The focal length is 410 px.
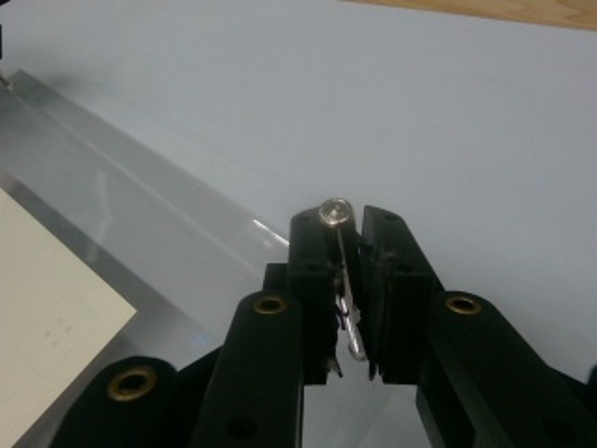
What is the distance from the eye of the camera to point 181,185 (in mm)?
228

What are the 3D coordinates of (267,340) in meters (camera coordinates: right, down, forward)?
(-0.005, 0.018, 0.063)

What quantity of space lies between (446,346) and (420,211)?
12.8 cm

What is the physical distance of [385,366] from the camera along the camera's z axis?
0.08m

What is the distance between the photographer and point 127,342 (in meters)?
0.17

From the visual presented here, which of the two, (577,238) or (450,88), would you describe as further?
(450,88)

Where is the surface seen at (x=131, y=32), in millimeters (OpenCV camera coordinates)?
(-150, -172, 364)

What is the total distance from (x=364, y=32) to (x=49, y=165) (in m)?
0.23

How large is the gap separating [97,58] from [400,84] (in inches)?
10.24

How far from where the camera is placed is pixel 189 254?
0.20 metres

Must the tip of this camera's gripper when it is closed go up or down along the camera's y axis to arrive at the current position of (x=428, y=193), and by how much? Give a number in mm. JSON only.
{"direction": "up", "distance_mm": 21}

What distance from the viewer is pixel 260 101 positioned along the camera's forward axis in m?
0.26

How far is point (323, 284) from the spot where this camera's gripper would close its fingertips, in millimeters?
35

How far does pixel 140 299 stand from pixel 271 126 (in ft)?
0.40

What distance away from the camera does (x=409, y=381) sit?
79mm

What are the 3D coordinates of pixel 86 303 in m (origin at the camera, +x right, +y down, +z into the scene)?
(-0.100, 0.038, 0.192)

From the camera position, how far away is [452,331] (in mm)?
65

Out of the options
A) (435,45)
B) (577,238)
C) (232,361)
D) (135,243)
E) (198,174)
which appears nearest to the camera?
(232,361)

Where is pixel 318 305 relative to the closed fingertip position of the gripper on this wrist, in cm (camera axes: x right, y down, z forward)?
(-0.6, 0.9, -3.4)

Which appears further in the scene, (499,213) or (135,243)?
(135,243)

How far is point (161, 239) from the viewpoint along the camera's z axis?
207 millimetres

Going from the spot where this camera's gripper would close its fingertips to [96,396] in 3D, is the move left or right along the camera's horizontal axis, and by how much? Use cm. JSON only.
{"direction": "left", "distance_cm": 3.8}

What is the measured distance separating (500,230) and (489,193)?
21 mm

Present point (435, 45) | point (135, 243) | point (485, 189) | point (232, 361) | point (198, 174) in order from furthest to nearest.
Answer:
point (435, 45)
point (198, 174)
point (135, 243)
point (485, 189)
point (232, 361)

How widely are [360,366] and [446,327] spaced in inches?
3.48

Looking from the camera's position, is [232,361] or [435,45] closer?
[232,361]

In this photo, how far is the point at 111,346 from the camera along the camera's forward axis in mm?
176
